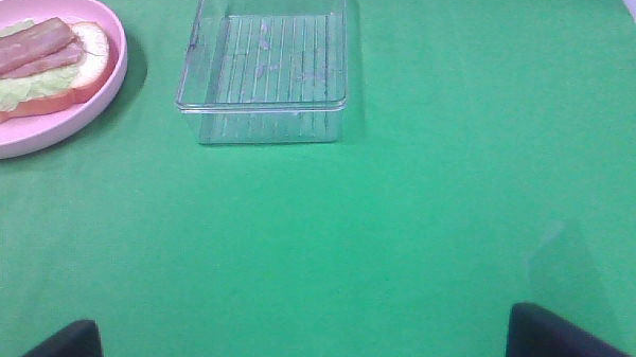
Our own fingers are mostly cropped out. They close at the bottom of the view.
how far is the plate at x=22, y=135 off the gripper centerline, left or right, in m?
0.226 to the left
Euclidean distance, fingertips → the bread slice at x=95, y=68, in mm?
423
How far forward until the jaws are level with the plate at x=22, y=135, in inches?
13.9
